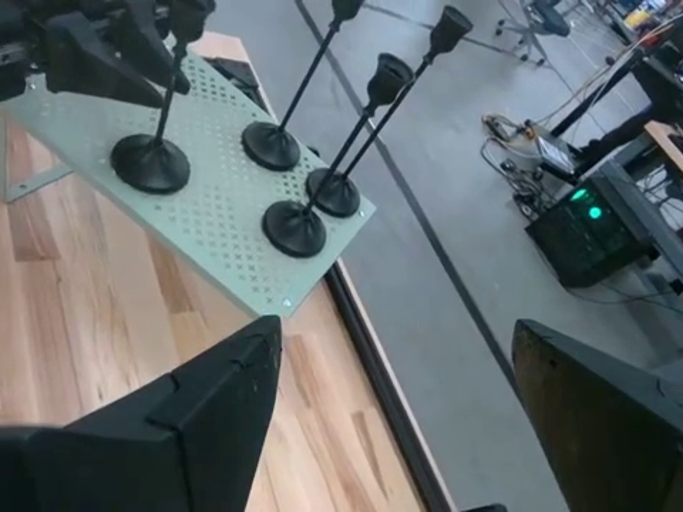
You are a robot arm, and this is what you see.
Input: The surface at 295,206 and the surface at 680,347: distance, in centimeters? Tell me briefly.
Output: The distance from the surface at 295,206 to the surface at 680,347 is 329 centimeters.
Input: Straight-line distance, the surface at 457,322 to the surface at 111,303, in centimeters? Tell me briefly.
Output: Straight-line distance, the surface at 457,322 to the surface at 111,303: 174 centimeters.
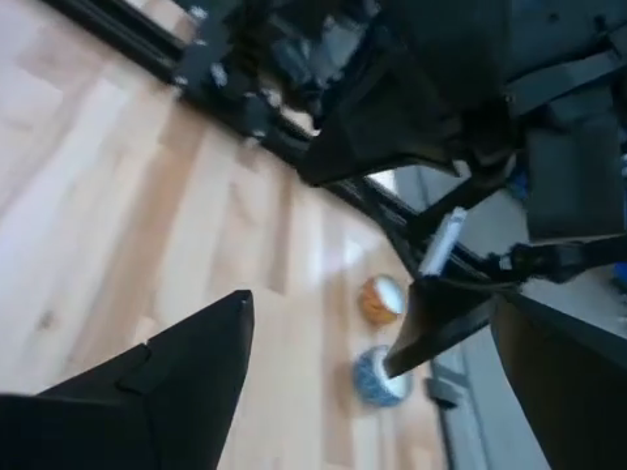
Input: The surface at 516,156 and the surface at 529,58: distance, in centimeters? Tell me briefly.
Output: The distance from the surface at 516,156 to the surface at 529,58 is 4 centimeters.
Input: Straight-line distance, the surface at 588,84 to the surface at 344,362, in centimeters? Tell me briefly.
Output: Straight-line distance, the surface at 588,84 to the surface at 344,362: 36 centimeters.
